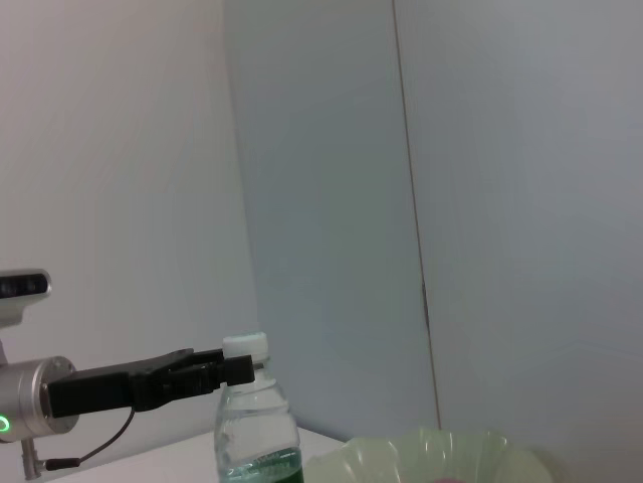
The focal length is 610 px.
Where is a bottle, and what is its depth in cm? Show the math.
Location: (255, 428)
Opposite edges: (217, 413), (289, 407)
Apparent size = √((289 − 217)² + (413 − 407)²) = 72 px
Physical size ≈ 5.3 cm
Depth = focal length × physical size / apparent size = 610 × 5.3 / 72 = 44.9 cm
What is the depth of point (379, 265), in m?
0.728
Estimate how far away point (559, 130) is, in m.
0.513
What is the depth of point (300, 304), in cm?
87.8
